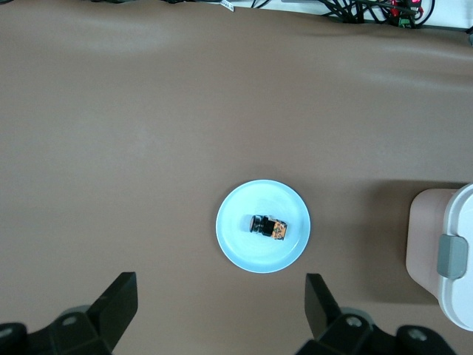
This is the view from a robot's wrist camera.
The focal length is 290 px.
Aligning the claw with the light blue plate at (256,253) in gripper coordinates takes 5 cm to the right and 12 cm down.
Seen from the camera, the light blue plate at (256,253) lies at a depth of 58 cm.
